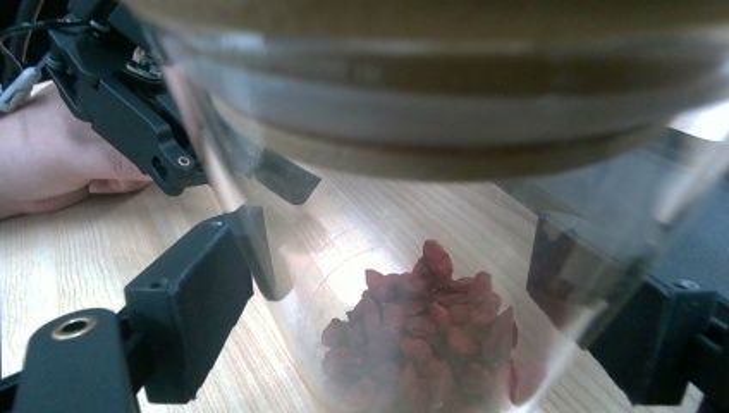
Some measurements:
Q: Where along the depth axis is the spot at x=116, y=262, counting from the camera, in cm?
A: Approx. 20.6 centimeters
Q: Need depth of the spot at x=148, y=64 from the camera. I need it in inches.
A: Approx. 6.9 inches
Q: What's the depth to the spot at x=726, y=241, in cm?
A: Approx. 17.0 centimeters
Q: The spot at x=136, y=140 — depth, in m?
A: Approx. 0.166 meters
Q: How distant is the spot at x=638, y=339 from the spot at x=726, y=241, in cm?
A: Approx. 15.6 centimeters
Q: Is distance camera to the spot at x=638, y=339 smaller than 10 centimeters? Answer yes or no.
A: Yes
